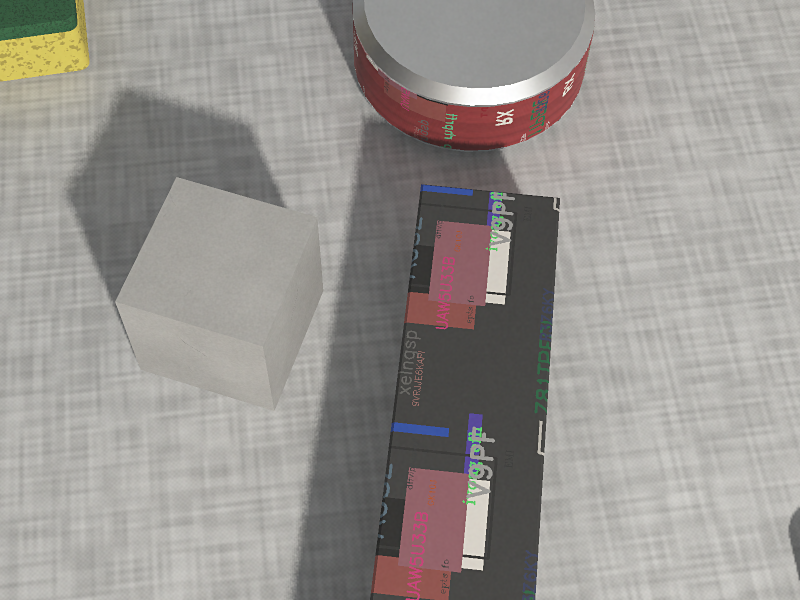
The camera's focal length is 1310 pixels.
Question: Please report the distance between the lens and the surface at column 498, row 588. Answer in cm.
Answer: About 35.5 centimetres.

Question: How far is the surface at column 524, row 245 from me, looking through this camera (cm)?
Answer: About 40.7 centimetres.

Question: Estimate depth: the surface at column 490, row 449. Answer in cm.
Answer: About 37.5 centimetres.

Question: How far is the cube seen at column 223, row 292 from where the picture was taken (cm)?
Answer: About 38.5 centimetres.

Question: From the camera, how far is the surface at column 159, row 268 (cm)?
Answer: About 38.9 centimetres.

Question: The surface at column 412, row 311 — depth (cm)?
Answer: About 39.6 centimetres.

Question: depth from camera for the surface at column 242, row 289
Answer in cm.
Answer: About 38.6 centimetres.

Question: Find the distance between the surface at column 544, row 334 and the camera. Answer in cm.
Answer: About 39.3 centimetres.

